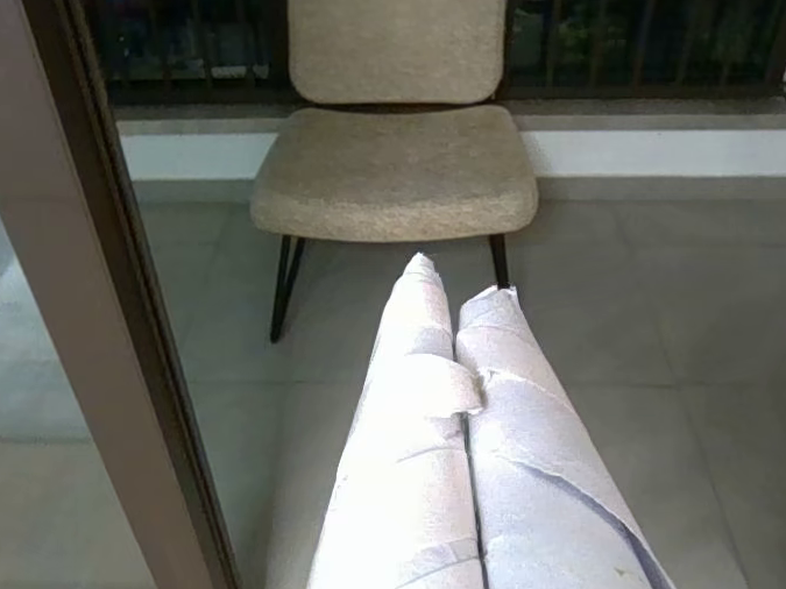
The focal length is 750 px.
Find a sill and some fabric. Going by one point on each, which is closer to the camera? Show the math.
Sill: pixel (760, 113), depth ~ 208.7 cm
Fabric: pixel (413, 175), depth ~ 168.4 cm
Compare the depths: 168.4 < 208.7
Closer to the camera: fabric
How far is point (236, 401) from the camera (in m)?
1.729
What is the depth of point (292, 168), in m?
1.694
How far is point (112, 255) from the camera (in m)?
0.679
